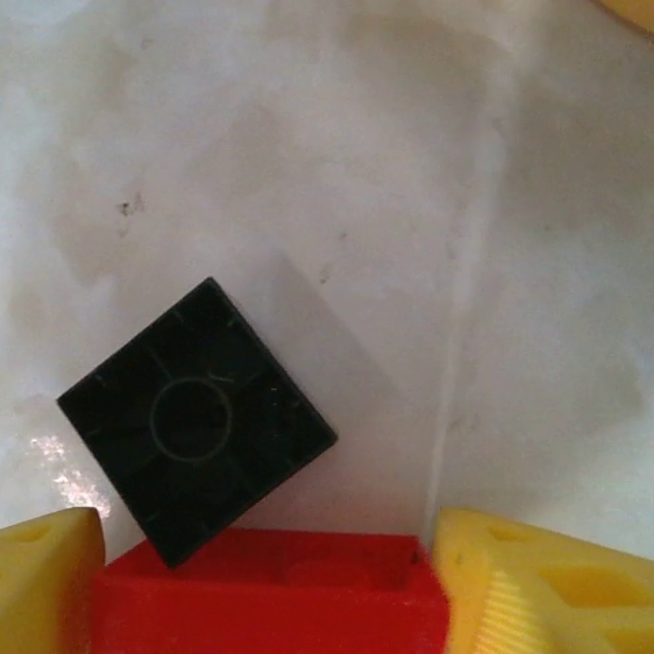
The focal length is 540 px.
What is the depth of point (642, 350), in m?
0.094
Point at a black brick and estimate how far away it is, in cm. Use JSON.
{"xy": [196, 418], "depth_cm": 8.2}
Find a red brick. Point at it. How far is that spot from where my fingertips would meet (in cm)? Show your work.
Where the fingertips would meet: at (269, 535), depth ≈ 9.3 cm
Red brick: at (266, 600), depth ≈ 6.7 cm
Forward = object depth − fingertip depth = 6.7 − 9.3 = -2.6 cm
Right of the fingertips ≈ -0.1 cm
Down from the fingertips ≈ -0.2 cm
Straight-line distance = √(forward² + right² + down²) = √((-2.6)² + (-0.1)² + (-0.2)²) = 2.6 cm
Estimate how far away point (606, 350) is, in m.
0.095
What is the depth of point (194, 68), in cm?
11.5
